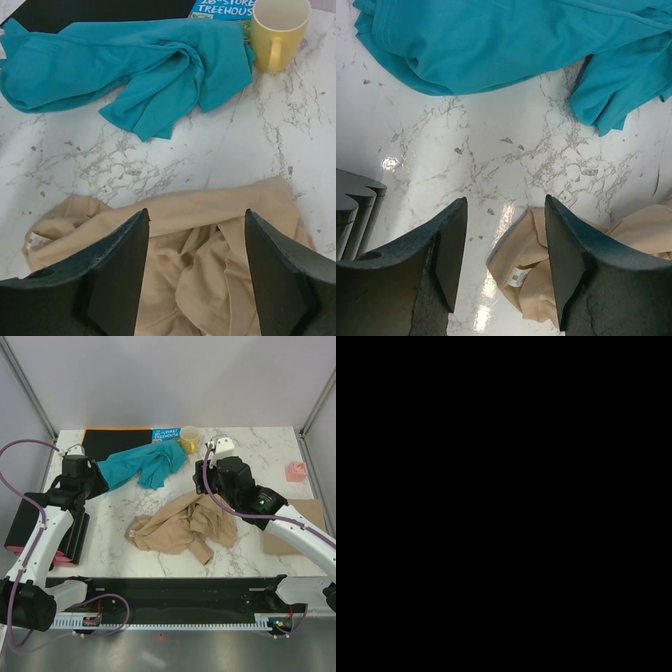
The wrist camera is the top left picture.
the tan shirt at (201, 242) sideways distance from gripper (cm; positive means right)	+0.5
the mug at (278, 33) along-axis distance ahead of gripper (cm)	31.9
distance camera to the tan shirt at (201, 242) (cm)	37.4
